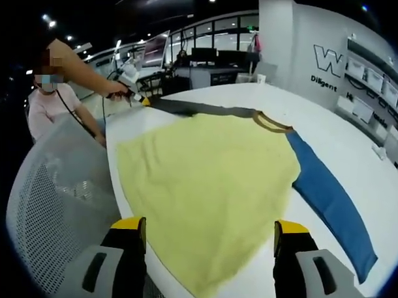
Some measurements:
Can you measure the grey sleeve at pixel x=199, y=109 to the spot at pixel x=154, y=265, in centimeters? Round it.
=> Roughly 45 cm.
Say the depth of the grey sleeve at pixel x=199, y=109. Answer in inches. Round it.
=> The depth is 18 in.
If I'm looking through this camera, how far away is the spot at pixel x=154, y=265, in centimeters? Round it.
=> It's 12 cm away.
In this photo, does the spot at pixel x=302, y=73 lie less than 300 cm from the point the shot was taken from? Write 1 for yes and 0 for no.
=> 1
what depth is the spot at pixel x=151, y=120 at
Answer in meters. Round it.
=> It's roughly 0.43 m from the lens.
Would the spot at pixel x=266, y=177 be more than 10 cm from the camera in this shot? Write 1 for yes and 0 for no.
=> 1
